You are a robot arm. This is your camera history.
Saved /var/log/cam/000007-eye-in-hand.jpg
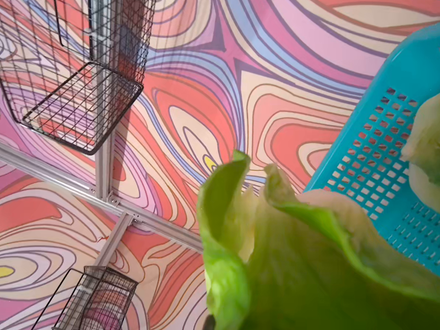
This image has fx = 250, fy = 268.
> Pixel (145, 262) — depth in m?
0.682
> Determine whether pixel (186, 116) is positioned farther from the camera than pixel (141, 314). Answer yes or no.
no
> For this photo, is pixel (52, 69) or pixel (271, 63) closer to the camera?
pixel (271, 63)
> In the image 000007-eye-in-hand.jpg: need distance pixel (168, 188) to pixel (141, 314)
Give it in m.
0.310
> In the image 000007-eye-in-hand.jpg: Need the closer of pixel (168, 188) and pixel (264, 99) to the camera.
pixel (264, 99)
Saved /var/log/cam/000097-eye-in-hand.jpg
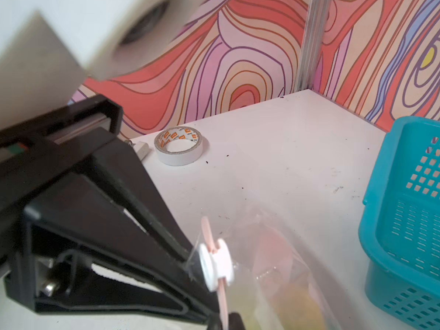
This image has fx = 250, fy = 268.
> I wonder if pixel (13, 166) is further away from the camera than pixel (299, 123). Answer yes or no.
no
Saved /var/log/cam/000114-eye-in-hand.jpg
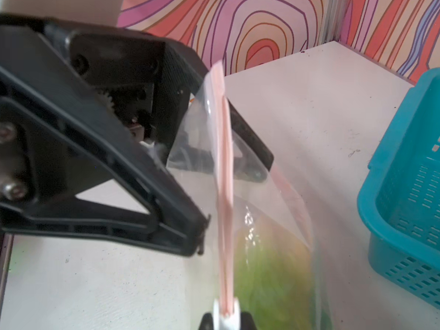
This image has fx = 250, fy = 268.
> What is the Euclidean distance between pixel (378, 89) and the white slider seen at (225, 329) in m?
0.537
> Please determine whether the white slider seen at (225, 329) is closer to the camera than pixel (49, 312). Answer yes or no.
yes
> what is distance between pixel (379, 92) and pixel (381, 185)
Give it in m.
0.340
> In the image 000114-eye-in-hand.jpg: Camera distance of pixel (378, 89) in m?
0.481
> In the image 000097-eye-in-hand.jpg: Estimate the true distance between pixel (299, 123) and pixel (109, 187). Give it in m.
0.515
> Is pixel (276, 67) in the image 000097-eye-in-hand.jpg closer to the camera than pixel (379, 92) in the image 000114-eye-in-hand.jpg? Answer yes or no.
no
